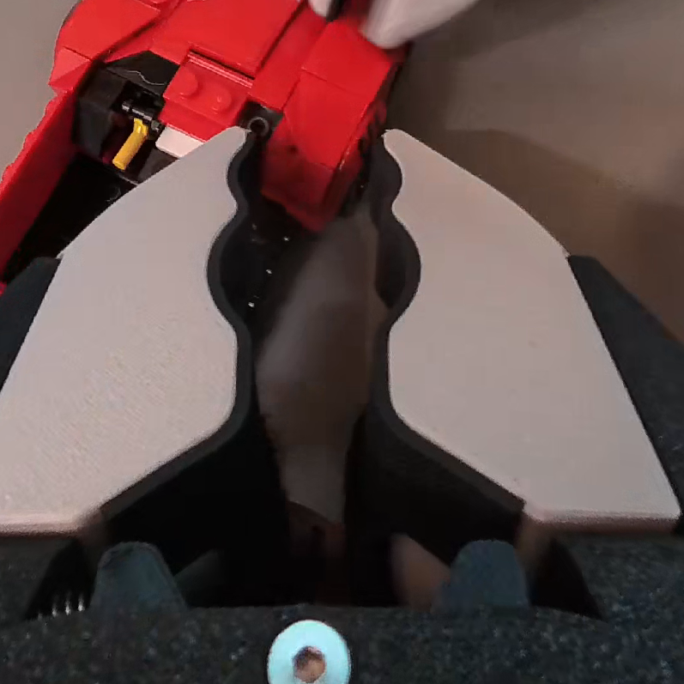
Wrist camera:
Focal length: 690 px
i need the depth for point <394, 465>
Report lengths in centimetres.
7.7 cm
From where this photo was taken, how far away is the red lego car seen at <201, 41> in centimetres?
13.4 cm
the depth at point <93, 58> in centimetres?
13.2 cm
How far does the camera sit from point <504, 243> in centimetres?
9.7 cm
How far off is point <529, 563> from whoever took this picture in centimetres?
7.0 cm
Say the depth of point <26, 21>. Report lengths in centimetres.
16.1 cm
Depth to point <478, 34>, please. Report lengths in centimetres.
16.2 cm
